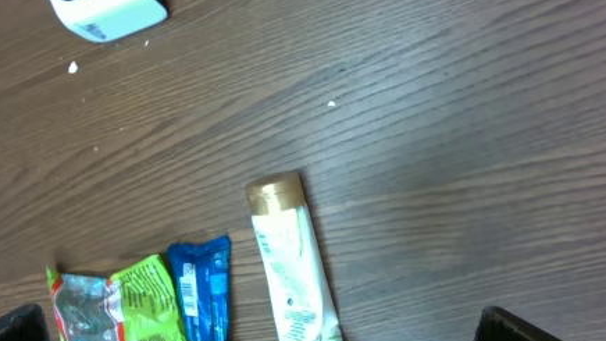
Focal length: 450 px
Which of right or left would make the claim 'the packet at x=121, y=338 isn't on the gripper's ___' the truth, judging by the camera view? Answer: right
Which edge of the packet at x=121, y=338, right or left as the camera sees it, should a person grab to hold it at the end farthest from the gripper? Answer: left
